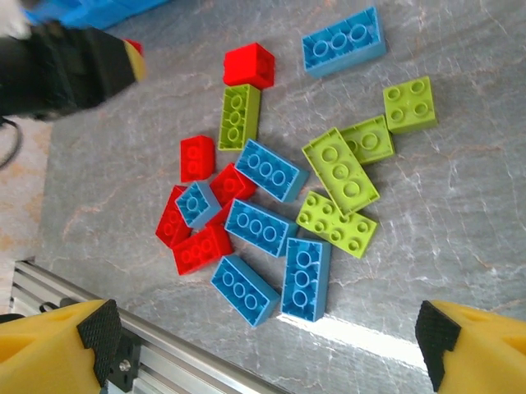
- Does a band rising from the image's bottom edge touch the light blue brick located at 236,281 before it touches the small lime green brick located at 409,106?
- Yes.
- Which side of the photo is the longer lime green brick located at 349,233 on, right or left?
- Right.
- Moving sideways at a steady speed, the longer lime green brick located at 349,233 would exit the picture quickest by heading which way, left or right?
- Right.
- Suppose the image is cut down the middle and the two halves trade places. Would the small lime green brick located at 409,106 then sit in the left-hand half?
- Yes.
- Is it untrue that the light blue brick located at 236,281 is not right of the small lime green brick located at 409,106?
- No.
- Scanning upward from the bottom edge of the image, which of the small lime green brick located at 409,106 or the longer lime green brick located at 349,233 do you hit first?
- The longer lime green brick.
